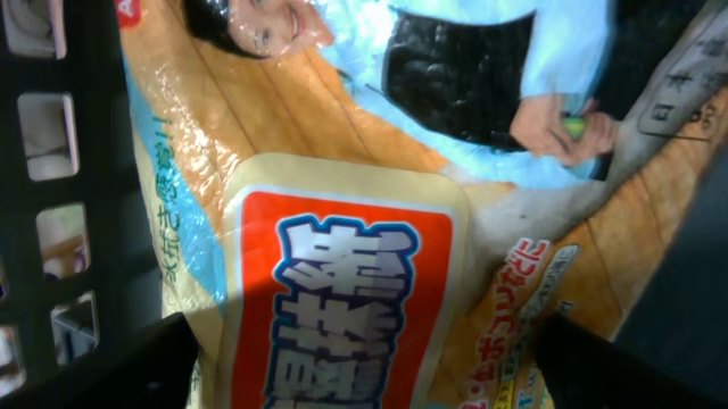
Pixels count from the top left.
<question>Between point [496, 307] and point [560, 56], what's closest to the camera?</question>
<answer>point [560, 56]</answer>
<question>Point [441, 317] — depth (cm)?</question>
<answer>~8.0 cm</answer>
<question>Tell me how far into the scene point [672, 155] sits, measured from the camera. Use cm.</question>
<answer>~6.8 cm</answer>
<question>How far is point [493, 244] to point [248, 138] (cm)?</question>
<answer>~5.2 cm</answer>
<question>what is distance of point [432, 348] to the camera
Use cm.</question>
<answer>~8.4 cm</answer>
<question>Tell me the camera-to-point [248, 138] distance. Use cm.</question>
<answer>~6.9 cm</answer>
